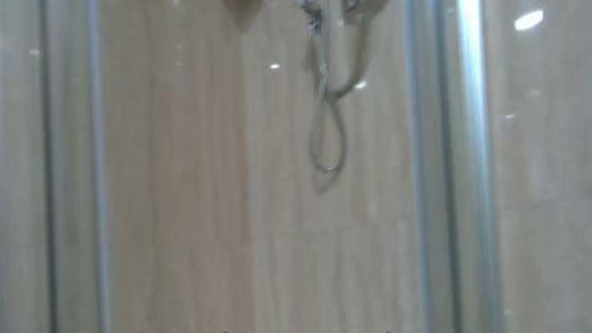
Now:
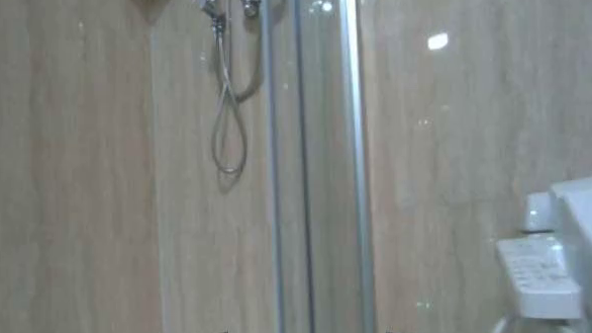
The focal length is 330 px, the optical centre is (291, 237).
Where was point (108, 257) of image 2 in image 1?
[210, 257]
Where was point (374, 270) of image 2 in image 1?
[501, 273]
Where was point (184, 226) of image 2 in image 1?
[279, 227]
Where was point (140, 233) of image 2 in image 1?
[237, 234]
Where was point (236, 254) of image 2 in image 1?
[335, 255]
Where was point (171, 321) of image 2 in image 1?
[265, 322]
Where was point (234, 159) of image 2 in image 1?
[333, 157]
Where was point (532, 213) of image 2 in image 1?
out of view
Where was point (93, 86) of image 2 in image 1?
[196, 93]
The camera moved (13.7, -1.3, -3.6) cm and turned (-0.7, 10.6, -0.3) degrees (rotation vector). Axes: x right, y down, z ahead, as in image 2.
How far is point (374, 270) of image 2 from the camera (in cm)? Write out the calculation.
In image 1: (501, 273)
Lens distortion: small, but non-square pixels can throw off triangulation
Depth by eye ≈ 100.1 cm
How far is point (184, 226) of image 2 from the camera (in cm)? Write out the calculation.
In image 1: (279, 227)
Lens distortion: small
Without the rotation = (279, 227) rotated by (0.7, -10.6, 0.3) degrees = (217, 222)
Parallax in x = 217 - 184 = 33 px
Pixels from centre = 217 - 291 = -74 px
Depth = (focal length · move right - pixels from centre · move ahead) / parallax = (330 · 13.7 - (-74) · (-3.6)) / 33 = (4521 - 266.4) / 33 = 4254.6 / 33 = 128.9 cm
